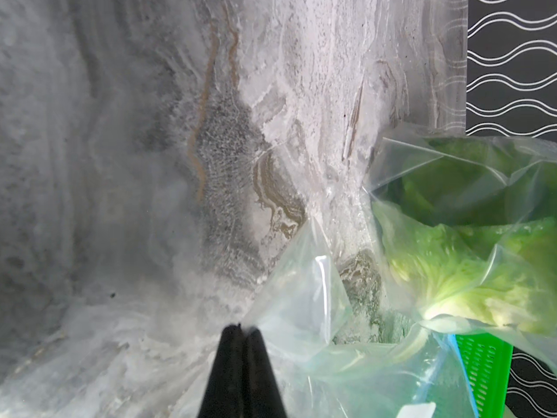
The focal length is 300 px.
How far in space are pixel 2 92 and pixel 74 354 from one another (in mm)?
73

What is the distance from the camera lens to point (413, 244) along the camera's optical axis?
0.231m

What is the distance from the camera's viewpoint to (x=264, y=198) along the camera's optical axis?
5.69 inches

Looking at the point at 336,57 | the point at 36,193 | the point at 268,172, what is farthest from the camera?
the point at 336,57

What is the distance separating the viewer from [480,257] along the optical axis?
0.213m

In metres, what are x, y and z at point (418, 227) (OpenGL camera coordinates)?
(0.095, -0.010, -0.220)

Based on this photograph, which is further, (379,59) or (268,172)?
(379,59)

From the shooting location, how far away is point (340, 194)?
20.6cm

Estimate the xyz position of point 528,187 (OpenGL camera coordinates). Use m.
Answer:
(0.154, 0.014, -0.203)

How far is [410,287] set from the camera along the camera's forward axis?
257mm

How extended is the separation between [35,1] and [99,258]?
2.66 inches

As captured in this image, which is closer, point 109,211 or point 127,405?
point 109,211

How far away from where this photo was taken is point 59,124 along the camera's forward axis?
2.83 inches

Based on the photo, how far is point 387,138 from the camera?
0.237m

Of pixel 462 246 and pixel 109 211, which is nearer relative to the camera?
pixel 109 211

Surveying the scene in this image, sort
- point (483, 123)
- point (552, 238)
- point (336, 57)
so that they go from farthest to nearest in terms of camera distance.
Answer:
1. point (483, 123)
2. point (552, 238)
3. point (336, 57)

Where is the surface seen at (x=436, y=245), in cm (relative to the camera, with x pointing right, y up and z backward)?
(10.7, -2.2, -22.2)

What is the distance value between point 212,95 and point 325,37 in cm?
8.2

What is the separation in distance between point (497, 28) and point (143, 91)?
48.5cm

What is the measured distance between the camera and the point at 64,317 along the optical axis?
8.5 centimetres

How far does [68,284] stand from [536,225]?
0.812 ft

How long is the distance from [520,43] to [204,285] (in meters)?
0.491

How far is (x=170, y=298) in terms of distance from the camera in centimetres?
11.4
